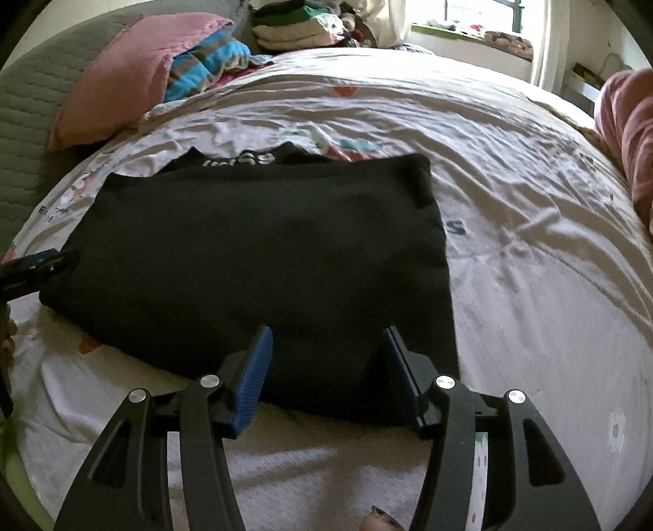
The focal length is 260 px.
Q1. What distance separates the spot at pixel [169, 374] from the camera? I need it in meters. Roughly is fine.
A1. 0.13 m

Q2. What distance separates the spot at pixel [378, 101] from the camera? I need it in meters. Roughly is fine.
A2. 0.36 m

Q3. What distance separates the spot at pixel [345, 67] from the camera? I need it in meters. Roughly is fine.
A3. 0.66 m

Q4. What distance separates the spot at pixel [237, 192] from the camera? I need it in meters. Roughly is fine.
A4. 0.21 m

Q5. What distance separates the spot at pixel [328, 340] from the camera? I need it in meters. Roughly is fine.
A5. 0.12 m

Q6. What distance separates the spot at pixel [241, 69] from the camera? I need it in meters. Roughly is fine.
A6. 0.71 m

